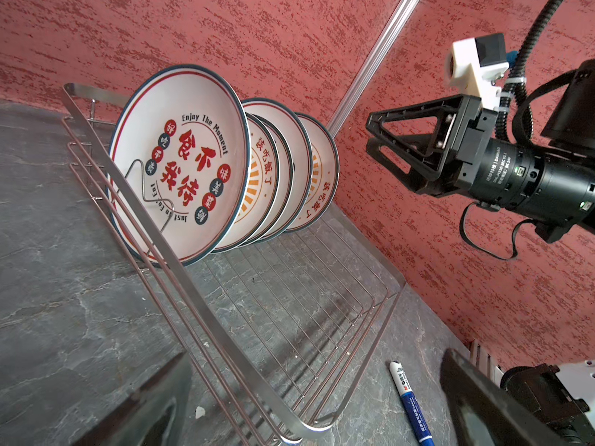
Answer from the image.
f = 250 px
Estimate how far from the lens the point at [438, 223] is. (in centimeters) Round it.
Its depth is about 69 centimeters.
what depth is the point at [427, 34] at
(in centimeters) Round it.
69 centimeters or so.
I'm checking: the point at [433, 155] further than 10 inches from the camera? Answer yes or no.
No
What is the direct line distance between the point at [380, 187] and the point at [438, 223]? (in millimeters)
~201 millimeters
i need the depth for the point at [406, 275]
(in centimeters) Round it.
It's 76 centimeters away.
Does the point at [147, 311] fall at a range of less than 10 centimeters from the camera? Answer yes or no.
No
